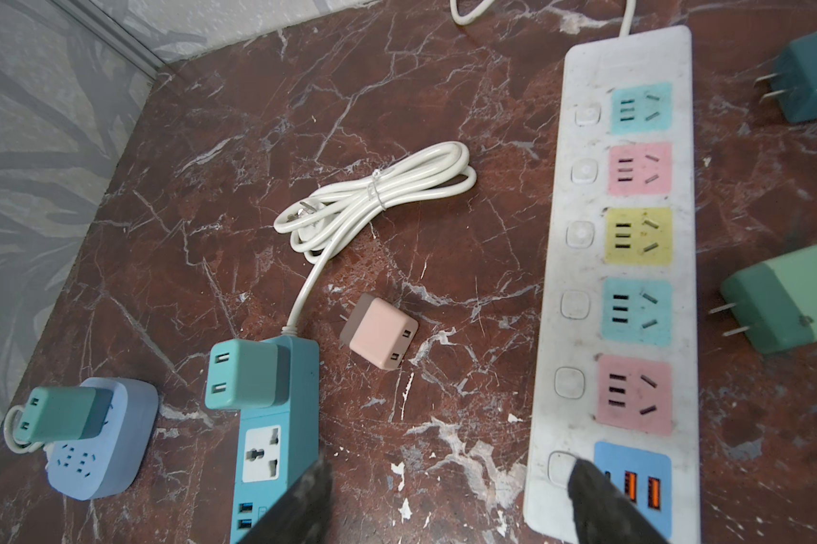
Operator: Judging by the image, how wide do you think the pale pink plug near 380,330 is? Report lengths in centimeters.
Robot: 4.9 cm
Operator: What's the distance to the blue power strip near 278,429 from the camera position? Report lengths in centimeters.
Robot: 24.0 cm
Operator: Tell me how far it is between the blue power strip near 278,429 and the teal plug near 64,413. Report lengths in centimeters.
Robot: 21.6 cm
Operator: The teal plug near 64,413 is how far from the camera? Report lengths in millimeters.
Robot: 284 mm
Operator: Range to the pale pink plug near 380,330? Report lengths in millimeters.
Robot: 238 mm
